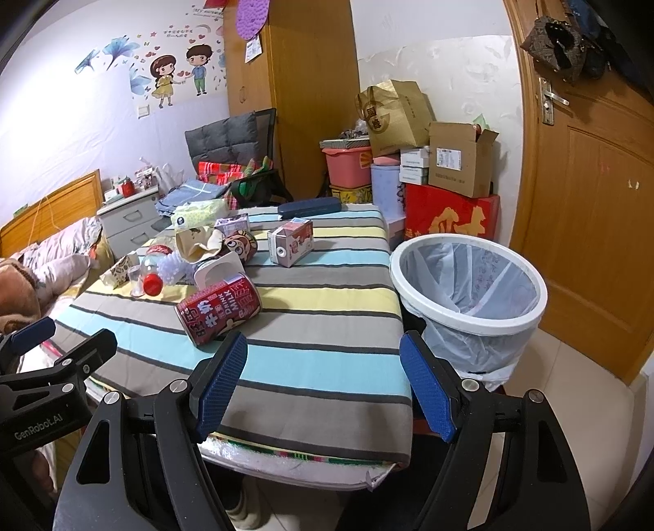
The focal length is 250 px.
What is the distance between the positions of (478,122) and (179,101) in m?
1.810

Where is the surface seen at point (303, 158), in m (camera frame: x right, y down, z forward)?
(-0.088, -0.569, 1.176)

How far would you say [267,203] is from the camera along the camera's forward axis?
1.094m

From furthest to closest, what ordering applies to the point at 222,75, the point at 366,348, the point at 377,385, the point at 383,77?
the point at 222,75
the point at 383,77
the point at 366,348
the point at 377,385

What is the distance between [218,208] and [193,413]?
0.578 meters

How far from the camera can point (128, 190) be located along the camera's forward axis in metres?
1.047

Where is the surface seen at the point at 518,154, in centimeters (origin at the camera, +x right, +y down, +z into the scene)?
(74.7, -44.2, 65.3)

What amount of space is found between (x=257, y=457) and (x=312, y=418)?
5.1 centimetres

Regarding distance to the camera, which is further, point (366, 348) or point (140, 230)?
point (140, 230)

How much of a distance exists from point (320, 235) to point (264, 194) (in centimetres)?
68.3

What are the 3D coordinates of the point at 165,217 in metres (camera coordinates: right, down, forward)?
(-0.649, -0.224, 0.894)

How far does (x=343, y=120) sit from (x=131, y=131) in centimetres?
142.4

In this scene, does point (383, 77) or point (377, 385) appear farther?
point (383, 77)

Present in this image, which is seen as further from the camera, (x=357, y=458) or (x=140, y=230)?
(x=140, y=230)

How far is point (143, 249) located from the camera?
511 millimetres

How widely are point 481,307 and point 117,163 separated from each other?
6.625 feet

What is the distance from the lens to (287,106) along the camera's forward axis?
1005mm

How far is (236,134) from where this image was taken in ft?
2.971

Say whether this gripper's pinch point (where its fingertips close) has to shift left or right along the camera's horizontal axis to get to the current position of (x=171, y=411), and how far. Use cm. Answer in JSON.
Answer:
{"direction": "left", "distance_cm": 4.7}

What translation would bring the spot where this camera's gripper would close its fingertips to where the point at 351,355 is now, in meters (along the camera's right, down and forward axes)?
(0.026, 0.038, 0.086)

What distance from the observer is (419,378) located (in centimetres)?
8.9

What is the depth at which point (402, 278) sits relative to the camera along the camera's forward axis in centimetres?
29.7

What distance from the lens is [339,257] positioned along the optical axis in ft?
1.234

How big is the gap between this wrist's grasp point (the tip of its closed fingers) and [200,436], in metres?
0.082

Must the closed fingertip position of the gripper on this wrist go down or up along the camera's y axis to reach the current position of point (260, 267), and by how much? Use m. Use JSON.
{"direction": "up", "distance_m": 0.042}

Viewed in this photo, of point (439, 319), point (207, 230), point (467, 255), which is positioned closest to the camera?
point (439, 319)

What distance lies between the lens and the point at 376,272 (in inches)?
12.97
